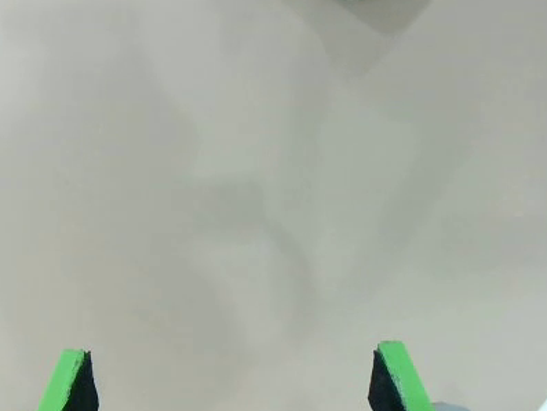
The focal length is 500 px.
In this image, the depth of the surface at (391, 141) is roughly 29.0 centimeters.
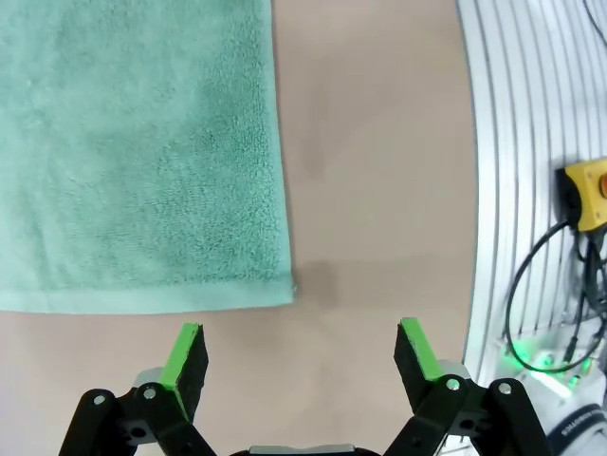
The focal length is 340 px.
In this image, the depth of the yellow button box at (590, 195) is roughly 29.5 centimeters.
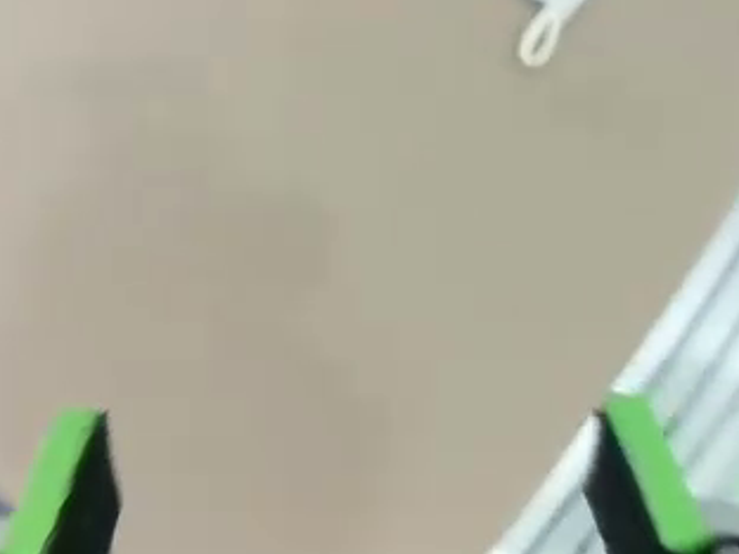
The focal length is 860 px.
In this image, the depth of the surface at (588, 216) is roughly 46.0 centimeters.
